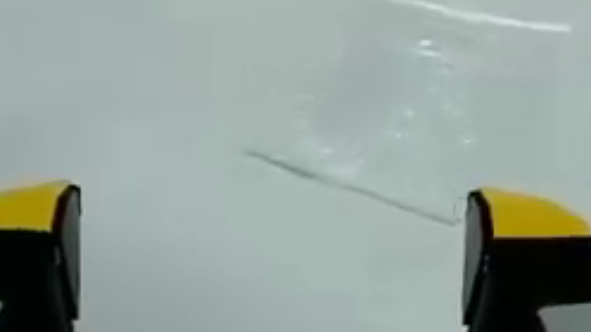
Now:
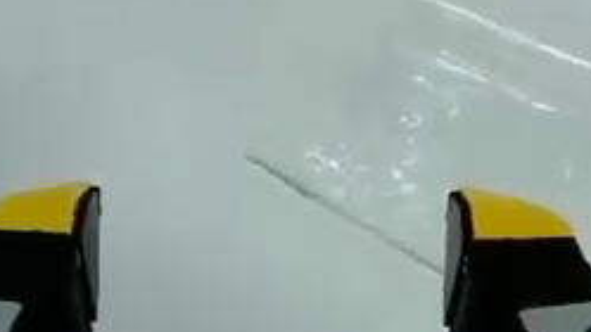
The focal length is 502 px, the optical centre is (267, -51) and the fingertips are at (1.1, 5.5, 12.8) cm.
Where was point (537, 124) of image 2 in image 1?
[504, 88]
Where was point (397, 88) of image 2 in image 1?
[369, 76]
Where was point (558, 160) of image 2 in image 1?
[529, 115]
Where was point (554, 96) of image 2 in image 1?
[518, 63]
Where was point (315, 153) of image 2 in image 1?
[309, 141]
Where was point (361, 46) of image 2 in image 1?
[333, 46]
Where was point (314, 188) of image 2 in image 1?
[311, 169]
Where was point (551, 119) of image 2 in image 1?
[517, 82]
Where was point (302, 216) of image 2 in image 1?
[298, 194]
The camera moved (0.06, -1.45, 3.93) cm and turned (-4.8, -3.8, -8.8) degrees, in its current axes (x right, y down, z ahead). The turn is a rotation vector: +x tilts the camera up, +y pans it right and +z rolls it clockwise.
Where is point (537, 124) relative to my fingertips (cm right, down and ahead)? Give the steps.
Same point in image 1: (504, 88)
Lens distortion: too large to triangulate
Depth ≈ 26.5 cm
Right of the camera ≈ 16.7 cm
Down from the camera ≈ 10.9 cm
Offset = (right, down, depth) − fingertips = (16.7, 10.9, 26.5) − (1.1, 5.5, 12.8) = (15.6, 5.4, 13.7) cm
Is that point where the fingertips would close? no
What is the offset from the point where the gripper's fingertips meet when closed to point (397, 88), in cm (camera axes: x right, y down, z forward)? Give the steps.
Same point in image 1: (369, 76)
Lens distortion: small
Without the rotation = (369, 76) rotated by (4.8, 3.8, 8.8) degrees = (384, 50)
Shift in y = 50 − 88 = -38 px
Pixels from centre = 50 − (-51) = 101 px
Depth = (focal length × move down − pixels from centre × move ahead) / shift = (502 × (-1.45) − 101 × 3.93) / (-38) = (-727.9 − 396.93) / (-38) = -1124.83 / (-38) = 29.6 cm
Right of the camera ≈ 8.0 cm
Down from the camera ≈ 8.7 cm
Offset = (right, down, depth) − fingertips = (8.0, 8.7, 29.6) − (1.1, 5.5, 12.8) = (6.9, 3.2, 16.8) cm
Is that point where the fingertips would close? no
